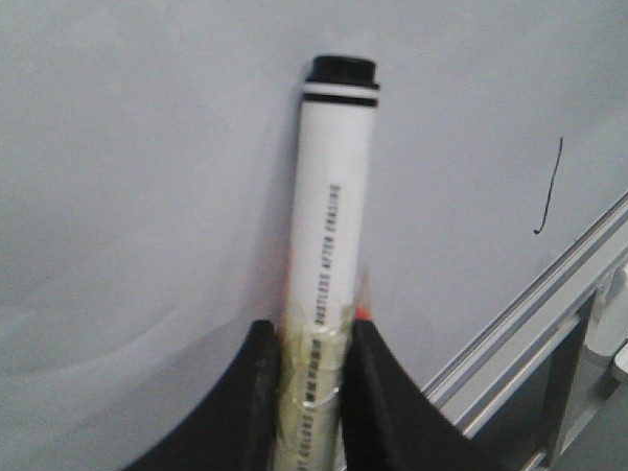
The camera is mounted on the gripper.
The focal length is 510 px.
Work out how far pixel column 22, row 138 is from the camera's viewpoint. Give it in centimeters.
That's 7.9cm.
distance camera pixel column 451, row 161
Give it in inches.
6.2in.
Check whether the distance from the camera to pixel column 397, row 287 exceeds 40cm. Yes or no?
No.
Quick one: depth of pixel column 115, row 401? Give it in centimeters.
11.9cm or so.
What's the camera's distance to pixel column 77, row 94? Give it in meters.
Roughly 0.080m from the viewpoint.
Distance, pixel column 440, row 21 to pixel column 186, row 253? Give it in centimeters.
My estimate is 8.1cm.
